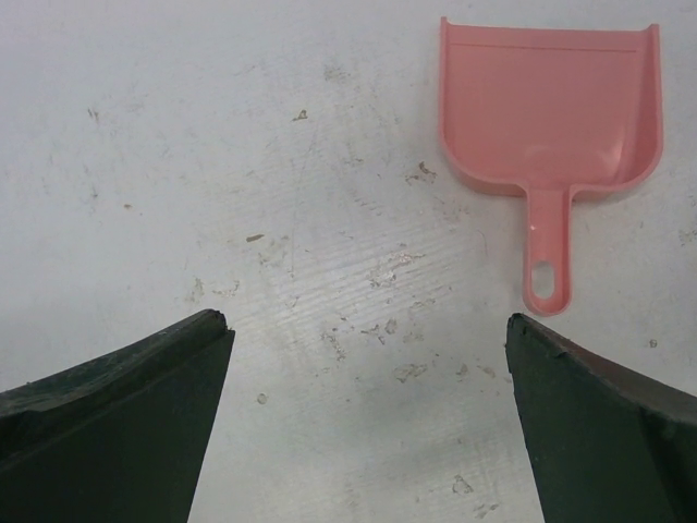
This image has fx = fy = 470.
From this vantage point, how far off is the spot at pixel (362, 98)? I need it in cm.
33.4 cm
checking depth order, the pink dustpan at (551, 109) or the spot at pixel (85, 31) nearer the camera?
the pink dustpan at (551, 109)
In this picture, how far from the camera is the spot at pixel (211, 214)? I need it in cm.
34.0 cm
